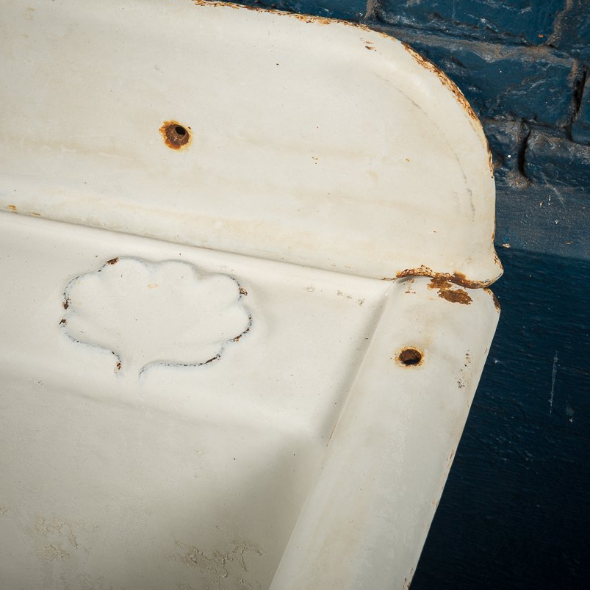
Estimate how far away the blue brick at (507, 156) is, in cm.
80.6
